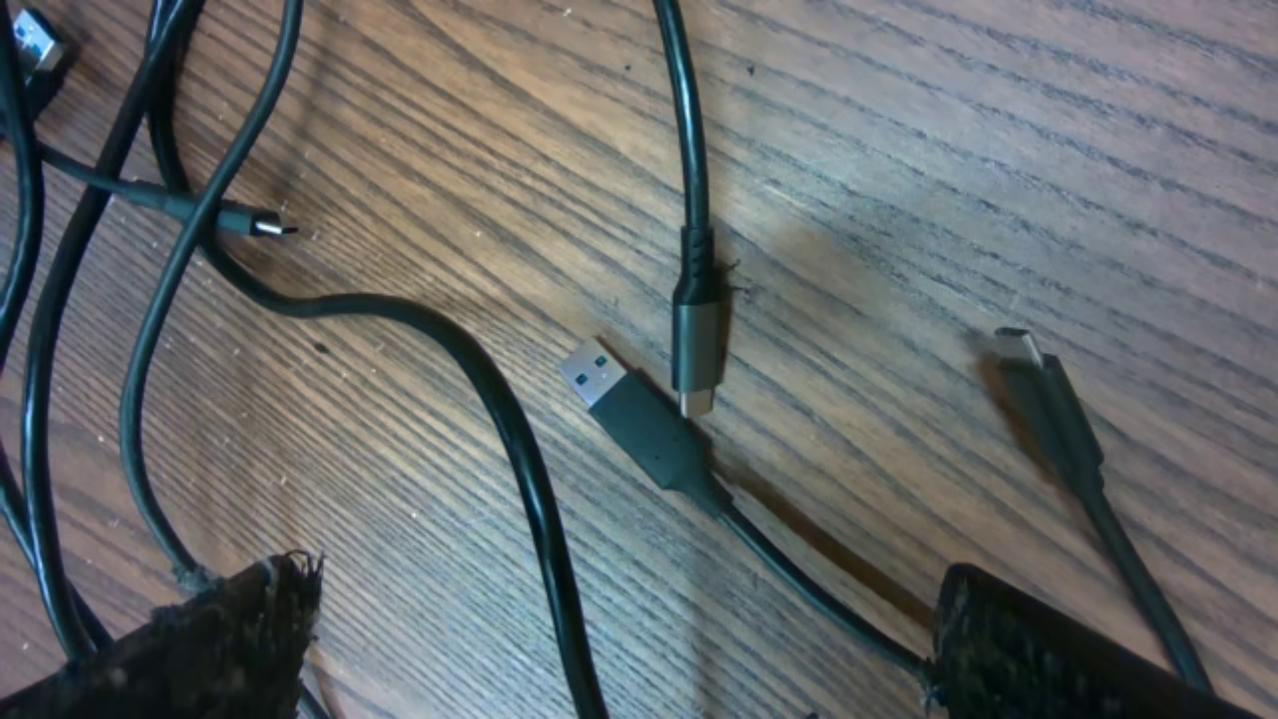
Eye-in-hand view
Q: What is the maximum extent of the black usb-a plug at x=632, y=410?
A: 5.0 cm
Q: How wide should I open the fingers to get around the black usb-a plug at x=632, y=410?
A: 1.5 cm
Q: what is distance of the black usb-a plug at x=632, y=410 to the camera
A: 14.7 cm
